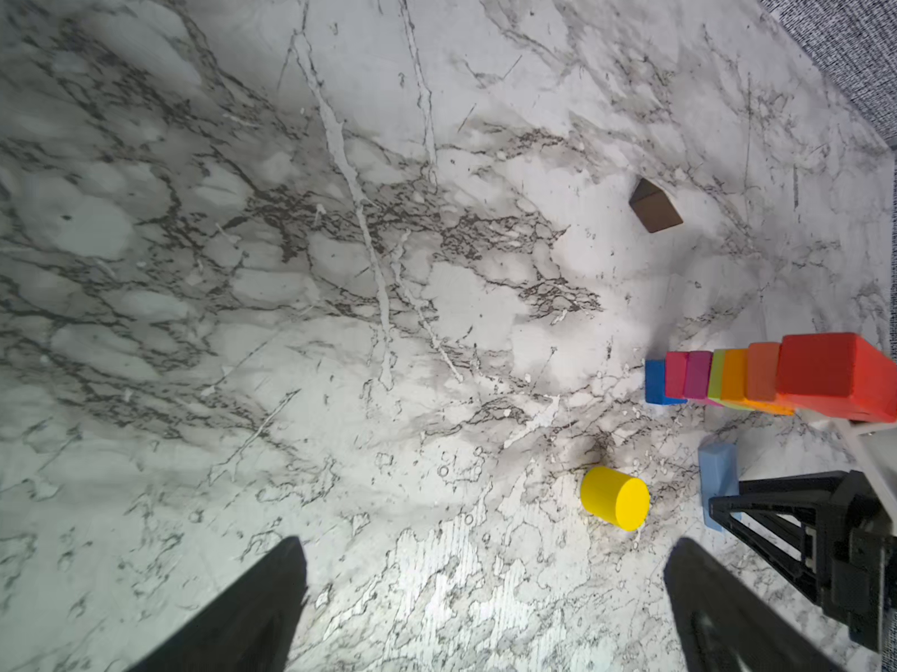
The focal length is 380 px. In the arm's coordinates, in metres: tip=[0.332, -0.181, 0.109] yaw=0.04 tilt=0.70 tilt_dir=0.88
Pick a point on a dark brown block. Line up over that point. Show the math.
Dark brown block: at (651, 204)
Spot straight below the gripper: (376, 463)
Gap right in the picture ≈ 0.184 m
Gap up in the picture ≈ 0.149 m
Picture right, in the arm's axes = (cos(yaw), sin(yaw)) = (cos(0.04), sin(0.04)) = (0.999, 0.040)
Picture up, in the arm's axes = (-sin(yaw), cos(yaw)) = (-0.040, 0.999)
Move = gap right * picture right + gap up * picture up = 0.184 * (0.999, 0.040) + 0.149 * (-0.040, 0.999) = (0.178, 0.156) m
Target = tip + move = (0.332, -0.181) + (0.178, 0.156) = (0.510, -0.025) m
Length of the move = sqrt(0.178^2 + 0.156^2) = 0.237 m
Lined up to begin with (within 0.02 m)? 0.237 >= 0.02, so no
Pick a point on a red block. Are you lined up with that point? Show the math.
Red block: at (837, 376)
Spot straight below the gripper: (376, 463)
Gap right in the picture ≈ 0.181 m
Gap up in the picture ≈ 0.040 m
Picture right, in the arm's axes = (cos(yaw), sin(yaw)) = (cos(0.04), sin(0.04)) = (0.999, 0.040)
Picture up, in the arm's axes = (-sin(yaw), cos(yaw)) = (-0.040, 0.999)
Move = gap right * picture right + gap up * picture up = 0.181 * (0.999, 0.040) + 0.040 * (-0.040, 0.999) = (0.179, 0.047) m
Target = tip + move = (0.332, -0.181) + (0.179, 0.047) = (0.511, -0.134) m
Length of the move = sqrt(0.179^2 + 0.047^2) = 0.185 m
Lined up (within 0.02 m)? 0.185 >= 0.02, so no
